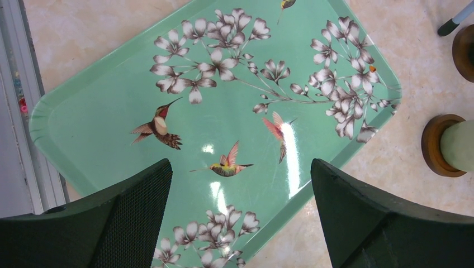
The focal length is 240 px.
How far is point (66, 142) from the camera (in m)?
0.28
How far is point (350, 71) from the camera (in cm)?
37.9
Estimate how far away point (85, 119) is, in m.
0.28
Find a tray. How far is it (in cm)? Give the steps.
Position in the image: (274, 108)
Edges: (147, 30), (308, 199)
Apparent span = sqrt((308 - 147)**2 + (199 - 30)**2) = 233 px
True span ~ 30.9 cm
Depth = focal length * true span / apparent span = 240 * 30.9 / 233 = 31.8 cm
